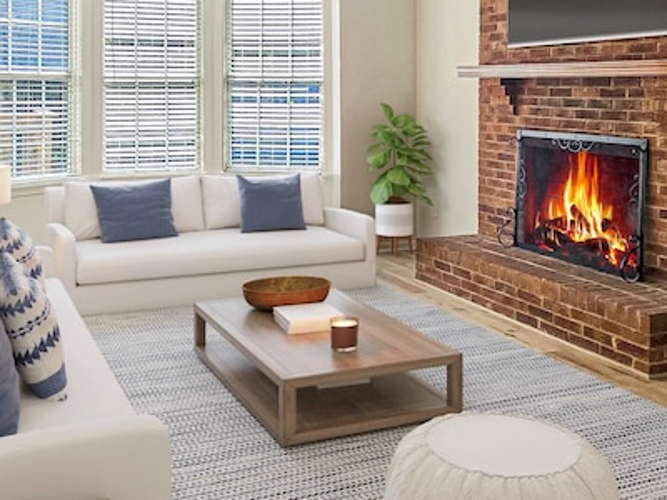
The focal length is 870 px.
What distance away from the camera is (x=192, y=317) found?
512 cm

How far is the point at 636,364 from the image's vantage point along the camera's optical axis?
4.19 meters

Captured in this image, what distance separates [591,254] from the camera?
5.21m

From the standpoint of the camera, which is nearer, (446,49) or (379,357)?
(379,357)

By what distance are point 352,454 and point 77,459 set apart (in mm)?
1371

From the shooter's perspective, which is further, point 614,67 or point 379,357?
point 614,67

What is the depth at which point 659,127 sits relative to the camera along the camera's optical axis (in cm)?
468

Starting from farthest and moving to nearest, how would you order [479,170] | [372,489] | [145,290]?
[479,170] > [145,290] > [372,489]

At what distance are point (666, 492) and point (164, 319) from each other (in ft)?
9.98

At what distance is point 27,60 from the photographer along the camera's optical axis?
646 centimetres

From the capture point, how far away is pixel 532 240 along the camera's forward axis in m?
5.79

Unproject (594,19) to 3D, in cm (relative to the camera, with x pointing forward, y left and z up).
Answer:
(507, -153, 135)

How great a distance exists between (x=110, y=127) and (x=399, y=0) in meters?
2.57

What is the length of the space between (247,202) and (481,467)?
390cm

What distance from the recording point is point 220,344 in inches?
176

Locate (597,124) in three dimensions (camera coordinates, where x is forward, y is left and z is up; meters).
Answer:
(5.13, -1.56, 0.74)

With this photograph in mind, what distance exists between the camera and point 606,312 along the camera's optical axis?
172 inches

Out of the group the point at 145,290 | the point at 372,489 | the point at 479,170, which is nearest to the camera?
the point at 372,489

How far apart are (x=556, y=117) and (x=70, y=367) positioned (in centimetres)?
363

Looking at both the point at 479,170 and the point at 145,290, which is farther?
the point at 479,170

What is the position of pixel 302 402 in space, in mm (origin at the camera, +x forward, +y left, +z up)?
(3578, 126, -621)

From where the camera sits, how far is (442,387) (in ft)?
12.8

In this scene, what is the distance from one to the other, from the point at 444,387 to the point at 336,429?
0.75 meters
